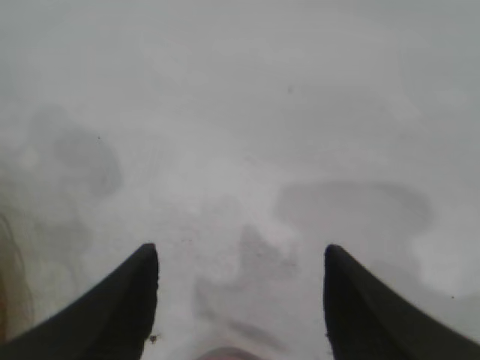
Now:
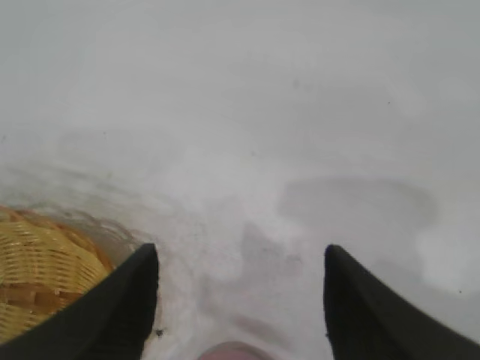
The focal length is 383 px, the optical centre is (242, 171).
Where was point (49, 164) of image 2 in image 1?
[41, 168]
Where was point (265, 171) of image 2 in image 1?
[260, 173]
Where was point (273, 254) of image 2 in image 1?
[268, 258]
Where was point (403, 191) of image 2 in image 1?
[398, 192]
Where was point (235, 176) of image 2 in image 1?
[229, 179]
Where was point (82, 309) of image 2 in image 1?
on the gripper
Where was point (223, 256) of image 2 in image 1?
[218, 260]
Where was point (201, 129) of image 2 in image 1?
[194, 131]
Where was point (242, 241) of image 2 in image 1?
[237, 245]
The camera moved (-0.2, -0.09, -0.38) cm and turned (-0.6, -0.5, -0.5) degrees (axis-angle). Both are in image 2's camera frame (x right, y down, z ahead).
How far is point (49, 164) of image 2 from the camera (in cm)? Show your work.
Same point in image 1: (41, 168)
Lens distortion: small
With the camera's turn undone = (41, 168) rotated by (0.6, 0.5, 0.5) degrees = (45, 162)
Disparity in x = 45 − 49 = -4 px, too small to triangulate
Depth by eye ≈ 33.1 cm
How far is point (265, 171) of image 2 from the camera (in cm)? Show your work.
Same point in image 1: (260, 173)
Lens distortion: small
With the camera's turn undone = (260, 173) rotated by (0.6, 0.5, 0.5) degrees = (263, 169)
Disparity in x = 263 − 265 = -2 px, too small to triangulate
Depth by eye ≈ 27.4 cm
